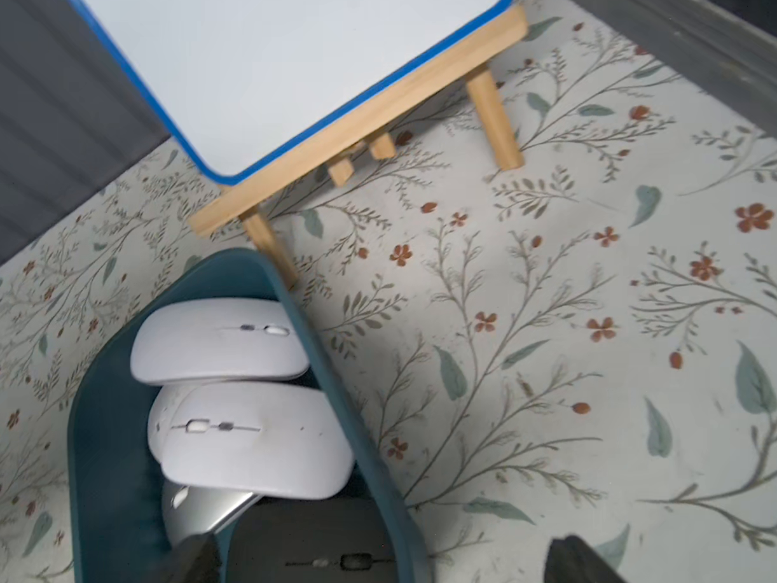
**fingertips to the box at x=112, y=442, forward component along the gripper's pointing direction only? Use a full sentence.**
Depth-wise, along the approach, the box at x=112, y=442 lies in front of the fingers by 156 millimetres.

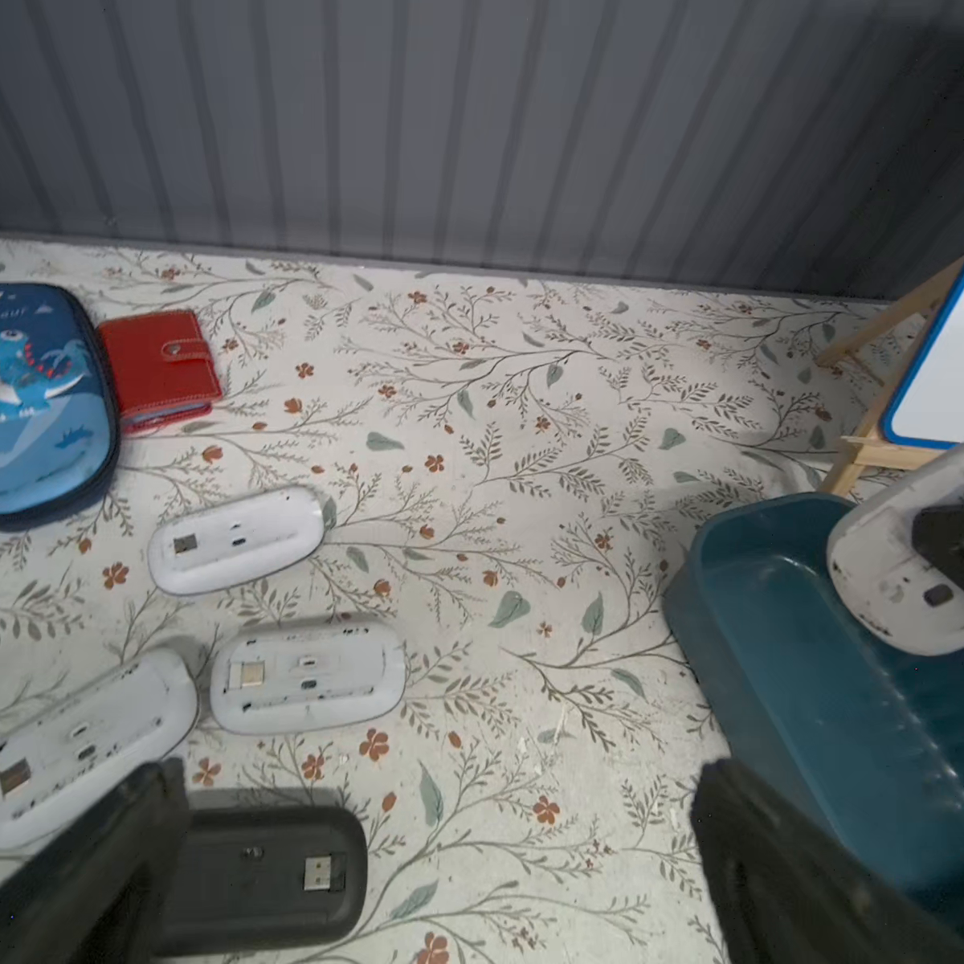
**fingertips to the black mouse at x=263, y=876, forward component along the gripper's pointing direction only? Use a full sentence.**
Depth-wise, along the approach, the black mouse at x=263, y=876 lies in front of the fingers by 90 millimetres.

